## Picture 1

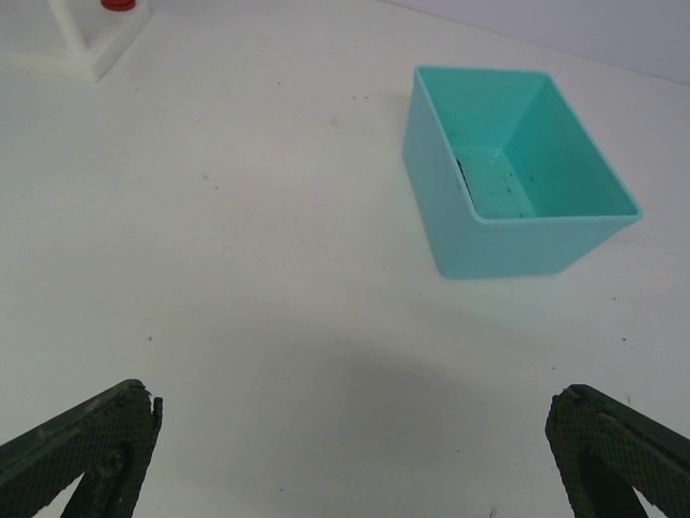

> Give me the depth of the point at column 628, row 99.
Around 441 millimetres.
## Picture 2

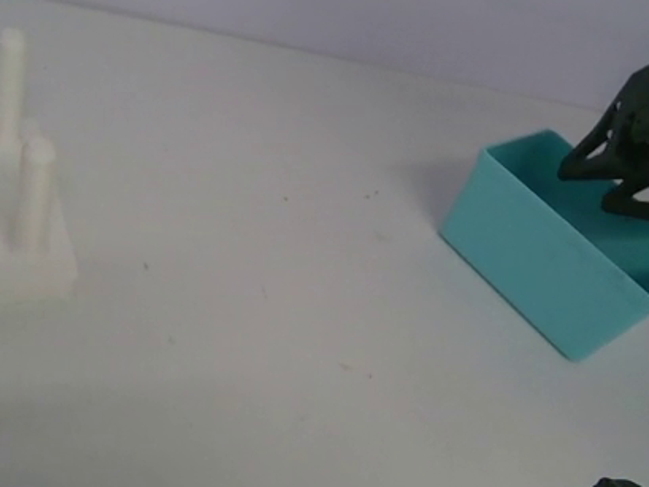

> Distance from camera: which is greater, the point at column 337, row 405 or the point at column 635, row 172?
The point at column 635, row 172.
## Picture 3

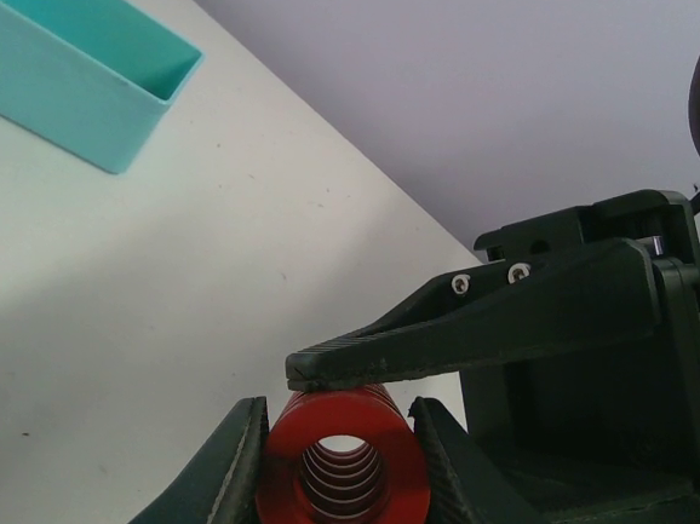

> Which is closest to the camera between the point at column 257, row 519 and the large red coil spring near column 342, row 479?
The point at column 257, row 519.
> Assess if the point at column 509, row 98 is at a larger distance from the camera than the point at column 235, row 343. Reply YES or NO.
YES.
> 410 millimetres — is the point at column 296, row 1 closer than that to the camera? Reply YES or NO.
NO.
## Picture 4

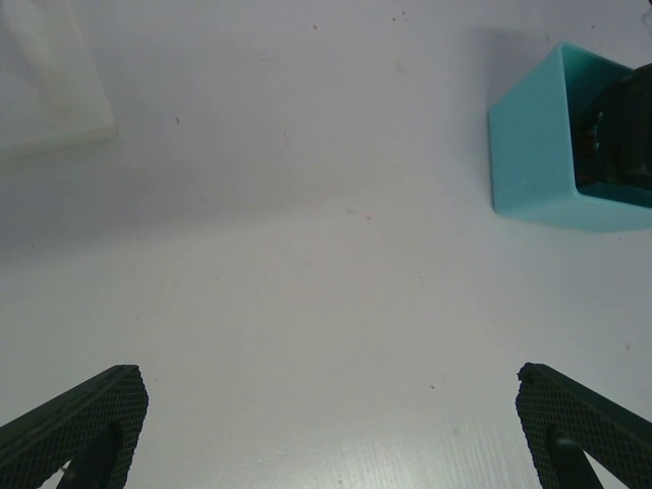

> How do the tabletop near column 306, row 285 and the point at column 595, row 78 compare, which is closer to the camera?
The tabletop near column 306, row 285.
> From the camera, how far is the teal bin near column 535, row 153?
Around 265 millimetres.
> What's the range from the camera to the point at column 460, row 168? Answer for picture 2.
Around 537 millimetres.
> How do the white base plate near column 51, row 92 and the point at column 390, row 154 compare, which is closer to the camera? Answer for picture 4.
The white base plate near column 51, row 92.
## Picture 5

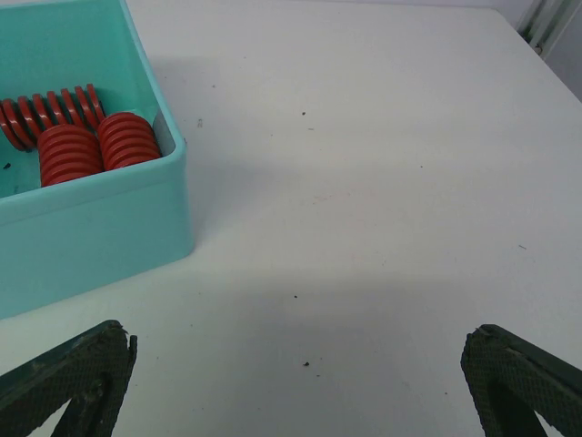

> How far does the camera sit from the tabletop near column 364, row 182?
Around 219 millimetres.
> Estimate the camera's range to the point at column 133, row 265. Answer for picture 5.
Around 163 millimetres.
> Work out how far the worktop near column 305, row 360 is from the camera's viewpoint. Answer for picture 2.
Around 317 millimetres.
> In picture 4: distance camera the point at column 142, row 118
Around 220 millimetres.
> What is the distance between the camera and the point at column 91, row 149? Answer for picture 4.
Around 208 millimetres.
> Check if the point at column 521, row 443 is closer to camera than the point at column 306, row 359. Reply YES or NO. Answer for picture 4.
NO.
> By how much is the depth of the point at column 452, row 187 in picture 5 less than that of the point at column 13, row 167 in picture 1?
66 millimetres.
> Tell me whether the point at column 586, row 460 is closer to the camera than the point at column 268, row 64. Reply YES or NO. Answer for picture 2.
YES.
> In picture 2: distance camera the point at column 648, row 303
Around 367 millimetres.
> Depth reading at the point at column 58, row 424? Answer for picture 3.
Around 198 millimetres.
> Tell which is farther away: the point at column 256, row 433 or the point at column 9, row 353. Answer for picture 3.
The point at column 9, row 353.
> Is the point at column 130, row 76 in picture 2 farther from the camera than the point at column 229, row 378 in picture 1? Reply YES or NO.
YES.
